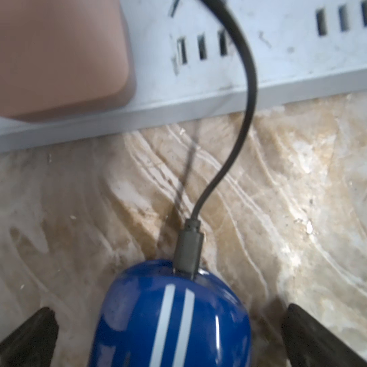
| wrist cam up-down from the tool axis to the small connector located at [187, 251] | up: 3.3 centimetres |
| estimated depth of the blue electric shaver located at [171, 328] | 6.8 centimetres |
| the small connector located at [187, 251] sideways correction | right: 0.6 centimetres |
